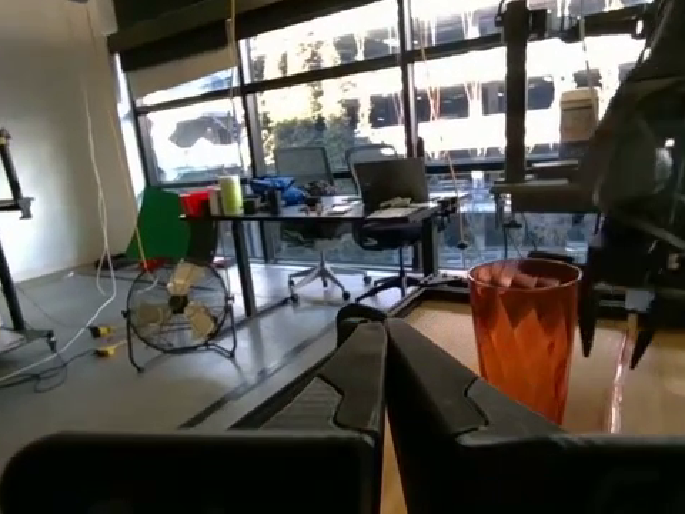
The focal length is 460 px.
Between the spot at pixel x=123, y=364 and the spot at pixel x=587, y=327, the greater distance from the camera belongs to the spot at pixel x=123, y=364.
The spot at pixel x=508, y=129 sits 114 cm from the camera.
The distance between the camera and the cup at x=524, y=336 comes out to 38 cm.
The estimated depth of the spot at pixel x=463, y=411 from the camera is 6 cm.
